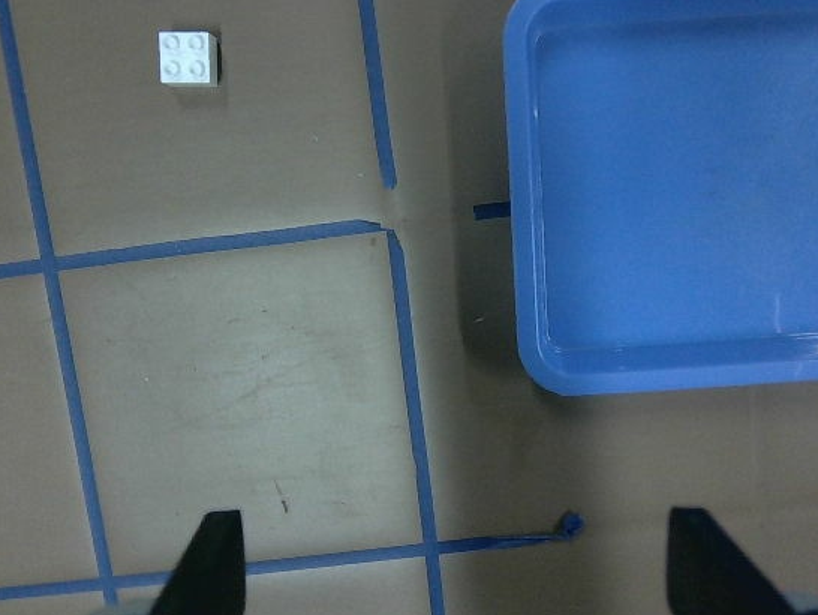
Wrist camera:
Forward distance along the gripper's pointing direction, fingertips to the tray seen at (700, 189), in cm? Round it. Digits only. 32
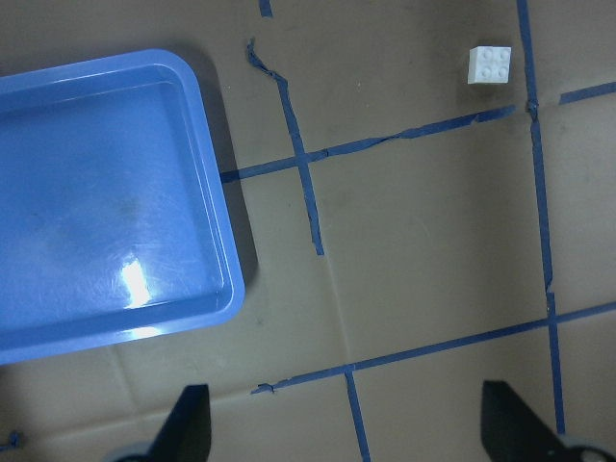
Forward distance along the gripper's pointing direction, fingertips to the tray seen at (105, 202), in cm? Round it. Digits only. 29
